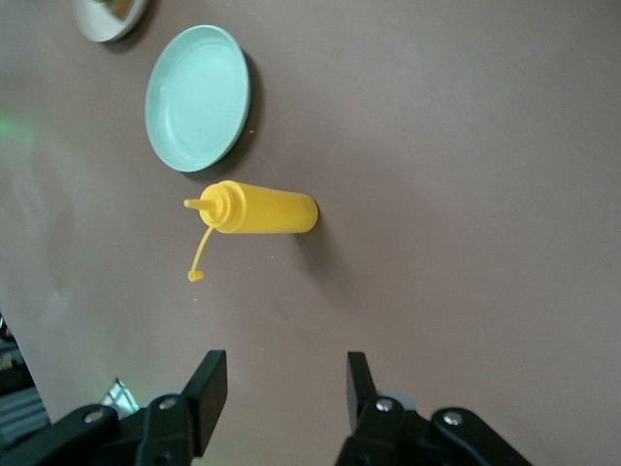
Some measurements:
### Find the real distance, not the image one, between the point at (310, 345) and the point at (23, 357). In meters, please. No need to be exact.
0.78 meters or so.

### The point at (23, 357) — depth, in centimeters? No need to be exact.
Somewhere near 85 centimeters.

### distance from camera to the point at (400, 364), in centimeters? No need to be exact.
It's 40 centimeters away.

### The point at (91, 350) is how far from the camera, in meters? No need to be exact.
Approximately 0.70 meters.

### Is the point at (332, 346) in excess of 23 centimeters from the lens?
Yes.

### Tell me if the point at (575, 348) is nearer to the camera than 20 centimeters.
No.

